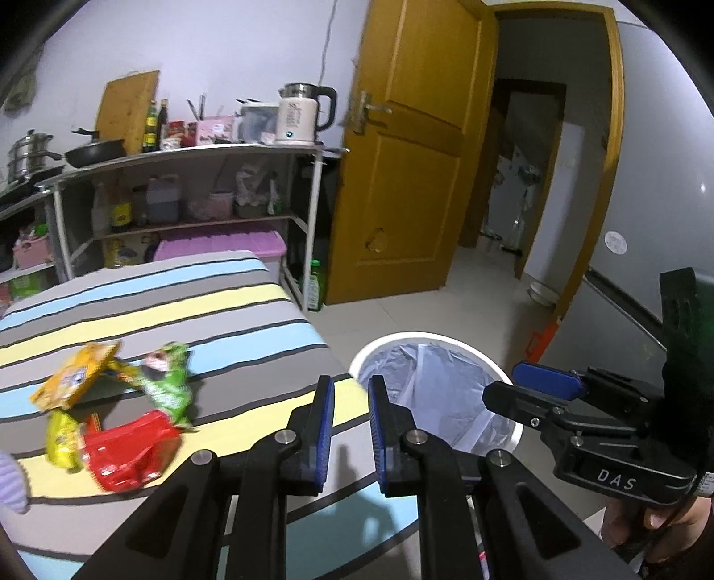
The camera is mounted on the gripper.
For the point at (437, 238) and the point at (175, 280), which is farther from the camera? The point at (437, 238)
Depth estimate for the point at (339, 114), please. About 115.0 centimetres
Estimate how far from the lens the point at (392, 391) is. About 46.3 centimetres
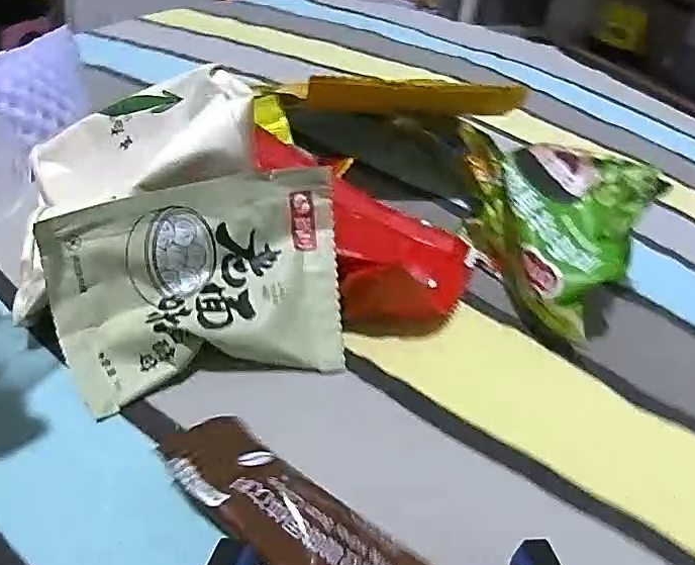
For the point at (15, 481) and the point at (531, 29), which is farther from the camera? The point at (531, 29)
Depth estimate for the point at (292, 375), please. About 16.5 centimetres
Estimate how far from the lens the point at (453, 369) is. About 17.3 centimetres
